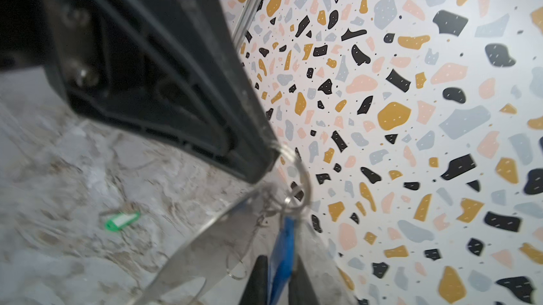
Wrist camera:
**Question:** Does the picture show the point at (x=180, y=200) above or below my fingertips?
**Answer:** above

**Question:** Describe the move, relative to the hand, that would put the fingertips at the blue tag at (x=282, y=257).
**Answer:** 0 cm right, 1 cm up, 0 cm back

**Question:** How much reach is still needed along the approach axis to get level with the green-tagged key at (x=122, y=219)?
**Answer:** 20 cm

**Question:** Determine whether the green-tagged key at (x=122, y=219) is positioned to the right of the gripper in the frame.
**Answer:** nope

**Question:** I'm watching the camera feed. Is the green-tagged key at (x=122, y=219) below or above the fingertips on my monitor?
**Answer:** above

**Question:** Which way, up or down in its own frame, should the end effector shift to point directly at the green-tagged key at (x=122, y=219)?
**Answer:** down

